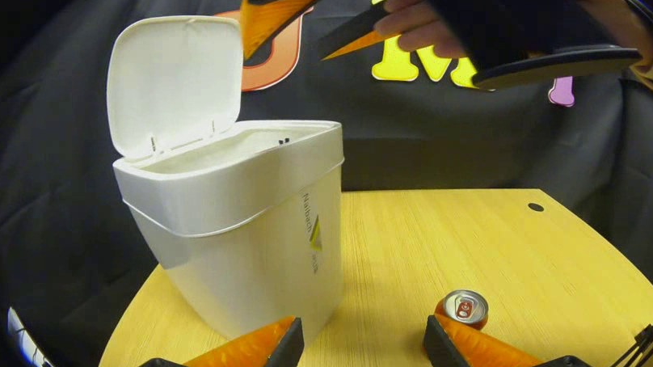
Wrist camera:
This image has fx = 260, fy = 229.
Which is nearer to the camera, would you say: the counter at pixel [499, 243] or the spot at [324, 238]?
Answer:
The spot at [324, 238], I think.
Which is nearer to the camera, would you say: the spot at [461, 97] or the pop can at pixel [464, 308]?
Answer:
The pop can at pixel [464, 308], I think.
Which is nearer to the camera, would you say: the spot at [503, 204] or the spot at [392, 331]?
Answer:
The spot at [392, 331], I think.
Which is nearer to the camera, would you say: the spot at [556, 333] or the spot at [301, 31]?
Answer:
The spot at [556, 333], I think.
